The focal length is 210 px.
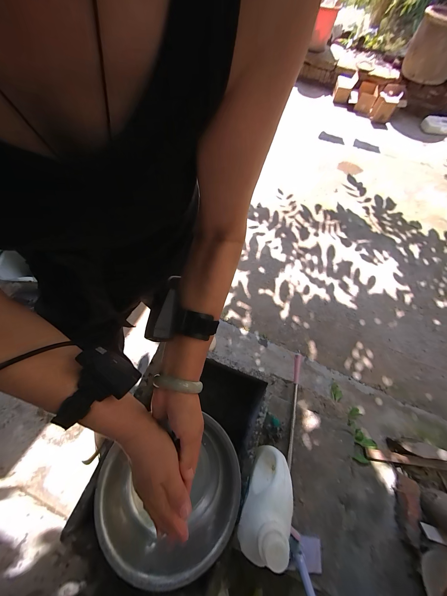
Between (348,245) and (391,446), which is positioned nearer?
(391,446)

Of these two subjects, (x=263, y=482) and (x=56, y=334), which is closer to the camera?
(x=56, y=334)

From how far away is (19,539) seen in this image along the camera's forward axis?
67.5 centimetres

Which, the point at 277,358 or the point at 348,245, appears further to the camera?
the point at 348,245

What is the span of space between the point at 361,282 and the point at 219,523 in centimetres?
168.8

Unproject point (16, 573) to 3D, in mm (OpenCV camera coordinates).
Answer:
(-567, 756, 588)

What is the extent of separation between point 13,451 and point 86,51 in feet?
4.711

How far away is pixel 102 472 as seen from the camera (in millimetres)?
620

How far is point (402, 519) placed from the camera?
0.929 metres

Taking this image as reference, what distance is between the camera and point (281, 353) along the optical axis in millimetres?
1348

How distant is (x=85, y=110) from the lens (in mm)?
151

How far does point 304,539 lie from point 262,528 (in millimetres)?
411

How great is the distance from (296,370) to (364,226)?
5.281 ft

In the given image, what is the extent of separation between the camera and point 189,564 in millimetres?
556

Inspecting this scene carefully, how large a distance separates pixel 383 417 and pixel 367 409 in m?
0.083

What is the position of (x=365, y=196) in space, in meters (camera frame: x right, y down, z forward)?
(1.390, -0.991, 2.103)

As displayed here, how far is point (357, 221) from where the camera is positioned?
1.908 m

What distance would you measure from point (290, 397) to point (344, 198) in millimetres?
2029

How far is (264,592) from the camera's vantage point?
2.434 feet

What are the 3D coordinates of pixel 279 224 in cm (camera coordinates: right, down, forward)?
(48.0, -63.5, 184.0)

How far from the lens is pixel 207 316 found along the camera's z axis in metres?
0.311

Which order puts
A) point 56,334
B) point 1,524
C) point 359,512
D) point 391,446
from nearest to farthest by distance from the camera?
point 56,334 → point 1,524 → point 359,512 → point 391,446

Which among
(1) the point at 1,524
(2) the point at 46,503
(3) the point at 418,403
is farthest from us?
(3) the point at 418,403
